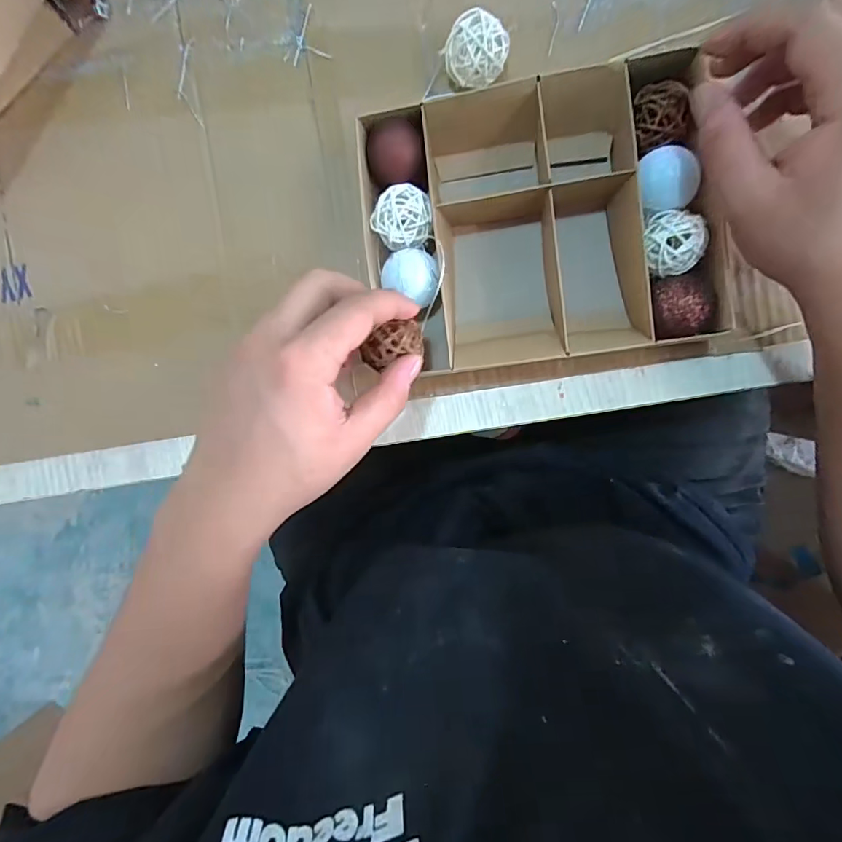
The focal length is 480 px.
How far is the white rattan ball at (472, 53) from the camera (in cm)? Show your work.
Opposite edges: (476, 7), (476, 90)
Actual size: about 5.2 cm
Size in pixels = 90 - 7 = 83 px
Distance from the camera = focal length * actual size / size in pixels = 480 * 5.2 / 83 = 30.1 cm
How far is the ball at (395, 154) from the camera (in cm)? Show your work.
Opposite edges: (395, 116), (395, 184)
Actual size: about 4.5 cm
Size in pixels = 184 - 116 = 68 px
Distance from the camera = focal length * actual size / size in pixels = 480 * 4.5 / 68 = 31.8 cm
